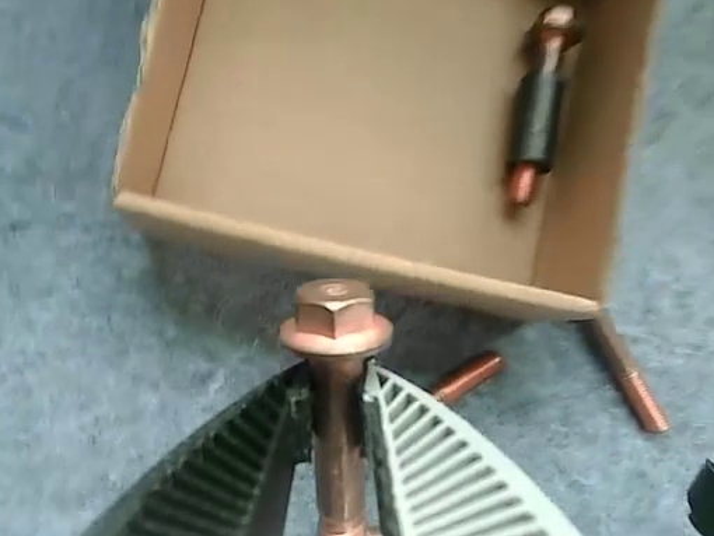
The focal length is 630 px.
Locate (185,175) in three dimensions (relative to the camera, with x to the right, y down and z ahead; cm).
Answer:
(-6.2, -3.3, 22.9)

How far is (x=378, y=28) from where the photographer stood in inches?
9.83

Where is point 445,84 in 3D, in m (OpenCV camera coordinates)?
(0.035, -0.072, 0.253)

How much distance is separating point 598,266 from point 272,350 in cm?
11.6

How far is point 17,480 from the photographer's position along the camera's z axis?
20.8 cm

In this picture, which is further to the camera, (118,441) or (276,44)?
(276,44)

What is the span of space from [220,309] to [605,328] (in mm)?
149

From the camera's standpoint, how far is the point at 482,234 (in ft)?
0.813

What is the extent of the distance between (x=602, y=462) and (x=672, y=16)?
191 millimetres

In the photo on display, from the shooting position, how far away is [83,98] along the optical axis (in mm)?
228

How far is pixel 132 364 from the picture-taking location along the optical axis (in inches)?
8.63

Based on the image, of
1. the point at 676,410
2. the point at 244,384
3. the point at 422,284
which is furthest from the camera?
the point at 676,410

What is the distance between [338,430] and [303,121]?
15.2 centimetres

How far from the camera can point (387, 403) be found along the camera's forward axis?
4.35 inches

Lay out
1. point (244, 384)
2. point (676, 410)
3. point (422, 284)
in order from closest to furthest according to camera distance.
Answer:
point (422, 284) → point (244, 384) → point (676, 410)

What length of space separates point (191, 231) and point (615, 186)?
13.7 cm

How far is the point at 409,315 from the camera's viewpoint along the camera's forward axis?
24.0cm

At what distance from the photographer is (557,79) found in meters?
0.245

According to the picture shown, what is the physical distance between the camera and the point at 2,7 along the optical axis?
0.742 feet

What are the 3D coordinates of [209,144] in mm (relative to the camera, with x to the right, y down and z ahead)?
(-54, -45, 232)

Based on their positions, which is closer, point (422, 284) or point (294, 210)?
point (422, 284)

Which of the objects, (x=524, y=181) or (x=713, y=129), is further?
(x=713, y=129)

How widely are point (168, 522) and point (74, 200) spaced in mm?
169
